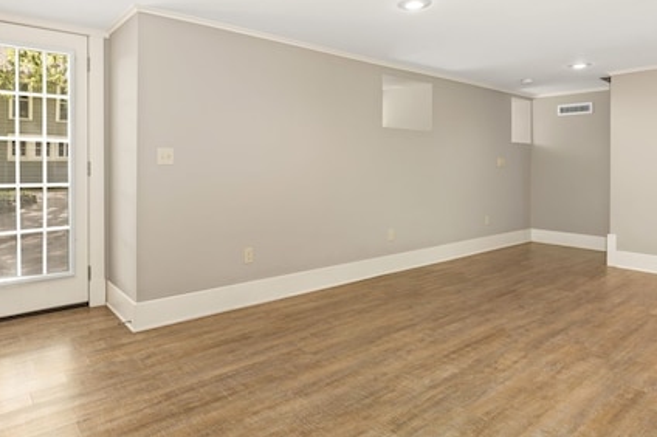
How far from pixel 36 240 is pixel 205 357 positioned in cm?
177

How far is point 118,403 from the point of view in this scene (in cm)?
224

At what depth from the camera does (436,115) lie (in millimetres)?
5713

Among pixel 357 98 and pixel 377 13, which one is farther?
pixel 357 98

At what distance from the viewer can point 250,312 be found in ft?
12.1

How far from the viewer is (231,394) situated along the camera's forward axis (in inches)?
95.0

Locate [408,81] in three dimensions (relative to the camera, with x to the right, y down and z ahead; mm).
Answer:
(936, -1669, 5385)

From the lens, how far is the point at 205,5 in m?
3.00

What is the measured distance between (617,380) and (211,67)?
3400mm

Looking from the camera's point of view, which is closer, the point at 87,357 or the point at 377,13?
the point at 87,357

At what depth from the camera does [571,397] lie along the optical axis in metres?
2.61

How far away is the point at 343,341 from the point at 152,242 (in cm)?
157

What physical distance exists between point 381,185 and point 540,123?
386 cm

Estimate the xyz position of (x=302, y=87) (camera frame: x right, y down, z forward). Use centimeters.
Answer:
(-26, -125, 410)

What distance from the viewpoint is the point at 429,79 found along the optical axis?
5588 mm

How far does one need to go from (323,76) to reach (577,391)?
3150 mm

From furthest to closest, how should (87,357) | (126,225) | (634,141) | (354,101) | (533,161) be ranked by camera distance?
(533,161), (634,141), (354,101), (126,225), (87,357)

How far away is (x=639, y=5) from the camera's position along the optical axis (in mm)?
3357

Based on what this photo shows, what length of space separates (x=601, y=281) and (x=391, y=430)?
393cm

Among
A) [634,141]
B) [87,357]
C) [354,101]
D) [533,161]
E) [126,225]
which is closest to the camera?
[87,357]

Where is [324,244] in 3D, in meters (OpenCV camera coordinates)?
(-0.06, 0.24, 4.46)

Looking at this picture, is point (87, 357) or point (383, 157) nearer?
point (87, 357)

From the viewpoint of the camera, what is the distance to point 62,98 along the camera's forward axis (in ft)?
10.9
